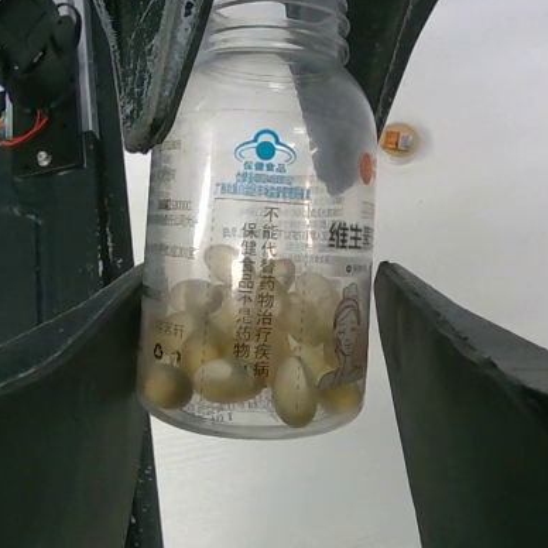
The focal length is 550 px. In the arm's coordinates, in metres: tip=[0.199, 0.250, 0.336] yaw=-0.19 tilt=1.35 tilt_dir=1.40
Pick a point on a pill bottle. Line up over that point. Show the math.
Pill bottle: at (259, 245)
Spot straight below the gripper: (268, 275)
Offset right in the picture: about 0.002 m
Offset up in the picture: about -0.011 m, after correcting for the viewing angle (in raw pixels, the point is above the landing spot)
Picture right, in the arm's axes = (cos(yaw), sin(yaw)) = (cos(-0.19), sin(-0.19)) = (0.982, -0.189)
Picture up, in the arm's axes = (-sin(yaw), cos(yaw)) = (0.189, 0.982)
Move = offset right * picture right + offset up * picture up = 0.002 * (0.982, -0.189) + (-0.011) * (0.189, 0.982) = (0.000, -0.011) m
New position = tip + move = (0.199, 0.250) + (0.000, -0.011) = (0.199, 0.239) m
Distance to move = sqrt(0.000^2 + (-0.011)^2) = 0.011 m
Already lined up (within 0.02 m)? 0.011 < 0.02, so yes
